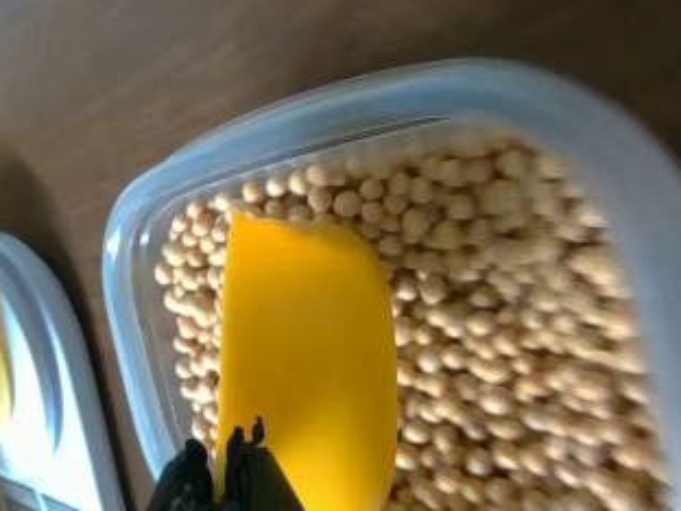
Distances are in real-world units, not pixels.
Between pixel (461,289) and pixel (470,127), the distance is 4.3 centimetres.
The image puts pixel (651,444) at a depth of 14.4 centimetres.
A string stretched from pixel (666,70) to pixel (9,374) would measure 32.9 centimetres.
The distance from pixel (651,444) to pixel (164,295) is 13.7 centimetres.
